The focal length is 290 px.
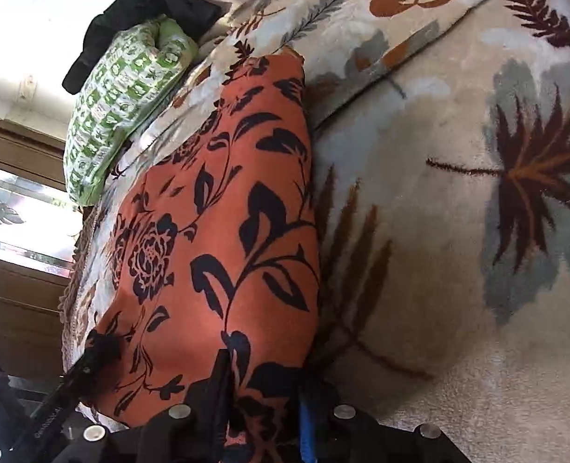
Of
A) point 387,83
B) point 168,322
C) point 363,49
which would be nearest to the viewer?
point 168,322

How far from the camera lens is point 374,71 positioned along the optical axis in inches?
7.26

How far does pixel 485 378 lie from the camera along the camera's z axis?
0.083 meters

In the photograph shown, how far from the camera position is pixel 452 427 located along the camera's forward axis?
8.2cm

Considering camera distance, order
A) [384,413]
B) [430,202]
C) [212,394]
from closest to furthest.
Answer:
1. [212,394]
2. [384,413]
3. [430,202]

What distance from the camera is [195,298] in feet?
0.469

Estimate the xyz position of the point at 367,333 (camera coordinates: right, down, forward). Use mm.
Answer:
(40, 47, 127)

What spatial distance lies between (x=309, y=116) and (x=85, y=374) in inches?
10.73

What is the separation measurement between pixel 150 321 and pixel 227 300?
0.090m

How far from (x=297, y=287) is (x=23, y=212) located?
48.63 inches

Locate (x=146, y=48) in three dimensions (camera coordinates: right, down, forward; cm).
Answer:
(-24.8, -37.0, 42.4)

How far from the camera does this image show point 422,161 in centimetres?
14.5

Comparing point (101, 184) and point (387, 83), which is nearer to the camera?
point (387, 83)

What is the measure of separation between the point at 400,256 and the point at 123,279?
22.6cm

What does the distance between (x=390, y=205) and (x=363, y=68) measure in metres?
0.140

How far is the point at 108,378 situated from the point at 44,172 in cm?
119.3

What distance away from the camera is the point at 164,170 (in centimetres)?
26.2

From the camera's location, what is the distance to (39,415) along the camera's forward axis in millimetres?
109

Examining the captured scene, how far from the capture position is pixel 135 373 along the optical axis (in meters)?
0.162

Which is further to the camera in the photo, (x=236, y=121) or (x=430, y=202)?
(x=236, y=121)

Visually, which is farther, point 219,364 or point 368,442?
point 219,364

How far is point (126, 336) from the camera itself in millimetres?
192

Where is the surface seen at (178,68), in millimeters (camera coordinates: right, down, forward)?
(-194, -328, 466)
